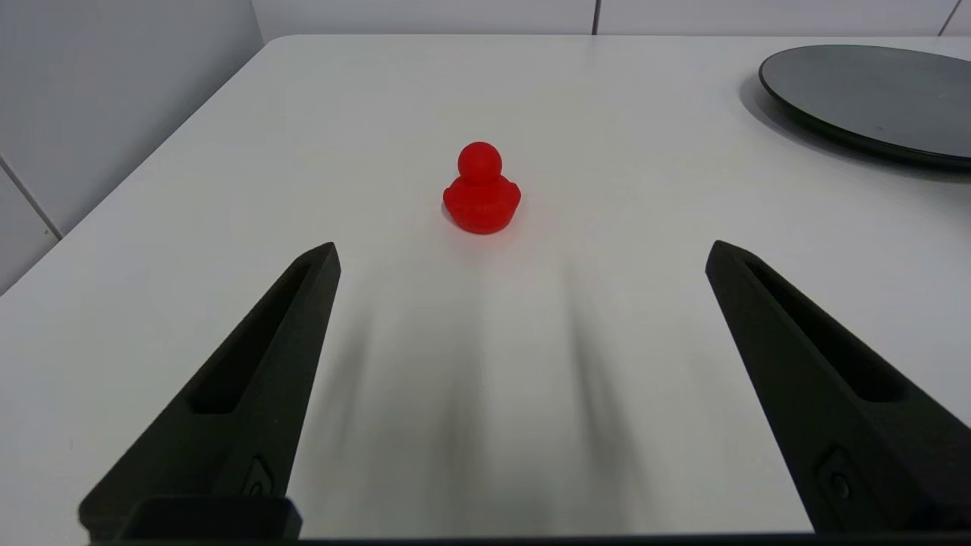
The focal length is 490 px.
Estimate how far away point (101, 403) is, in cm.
20.6
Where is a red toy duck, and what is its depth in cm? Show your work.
Position in the image: (480, 196)
Edge pixels: (467, 230), (499, 154)
Size in the image = sqrt((499 - 467)**2 + (230 - 154)**2) = 82 px
Real size ~ 4.8 cm
Distance = focal length * real size / size in the image = 490 * 4.8 / 82 = 28.7 cm
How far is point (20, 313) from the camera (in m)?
0.244
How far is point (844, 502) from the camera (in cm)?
7.5
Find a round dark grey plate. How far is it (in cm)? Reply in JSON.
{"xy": [881, 95], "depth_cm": 42.2}
